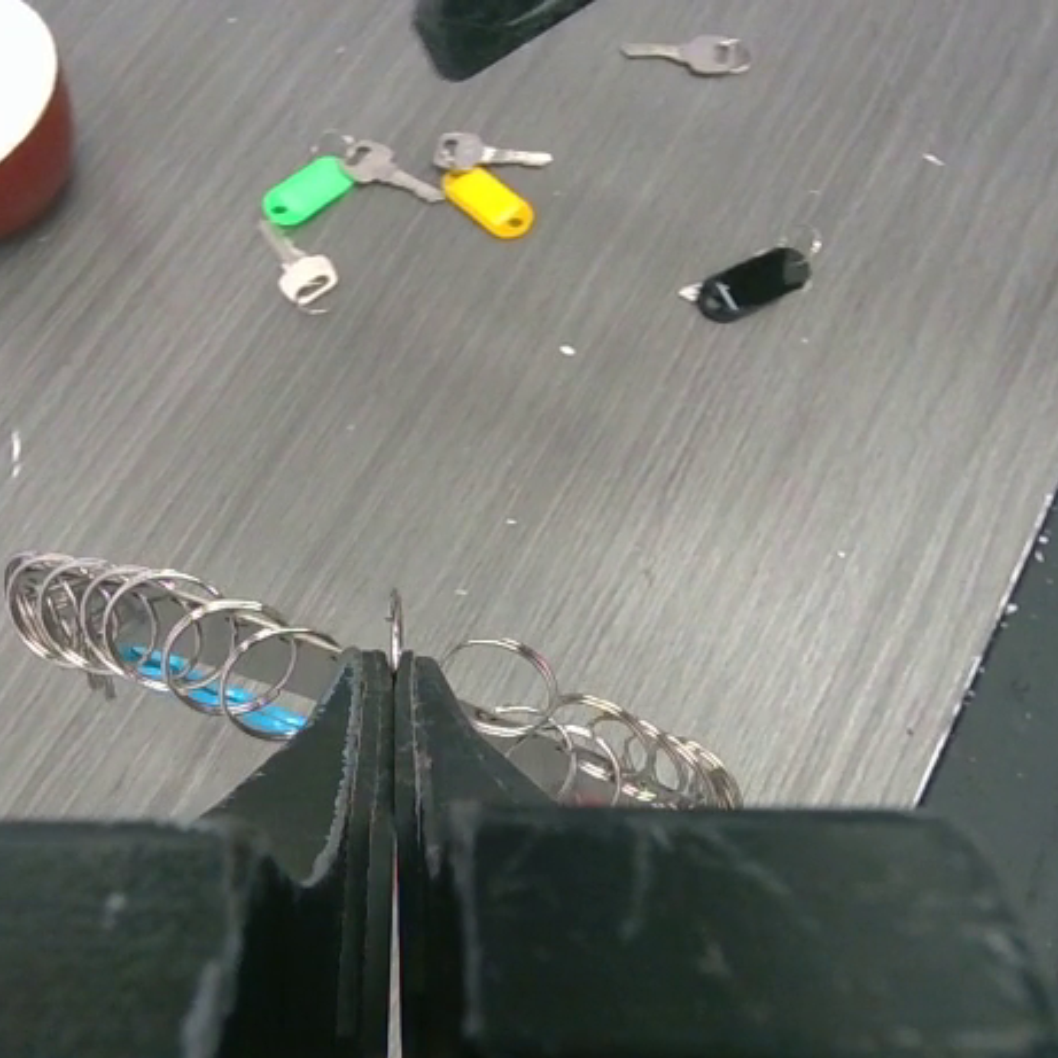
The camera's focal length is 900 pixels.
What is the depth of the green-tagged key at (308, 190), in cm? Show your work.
True span ≈ 4.1 cm
Edge pixels: (269, 217), (342, 169)
Span in the image = sqrt((342 - 269)^2 + (217 - 169)^2) = 87 px
Distance = focal length * true span / span in the image = 900 * 4.1 / 87 = 42.4 cm
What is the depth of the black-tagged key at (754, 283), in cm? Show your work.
True span ≈ 5.0 cm
Edge pixels: (701, 310), (805, 258)
Span in the image = sqrt((805 - 701)^2 + (310 - 258)^2) = 116 px
Distance = focal length * true span / span in the image = 900 * 5.0 / 116 = 38.8 cm
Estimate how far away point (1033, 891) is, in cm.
29.4
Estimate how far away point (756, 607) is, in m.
0.334
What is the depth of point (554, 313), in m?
0.384
